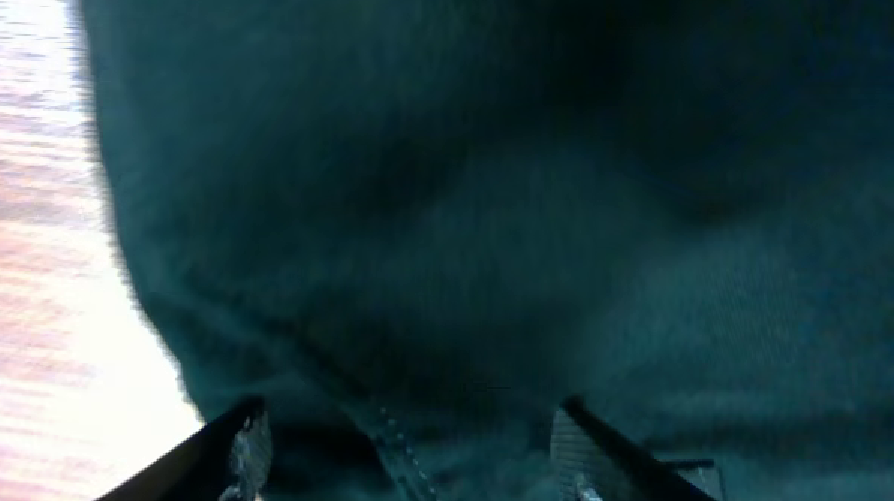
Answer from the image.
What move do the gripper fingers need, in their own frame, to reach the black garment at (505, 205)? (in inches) Right by 0.7 inches, up by 1.6 inches, forward by 0.6 inches
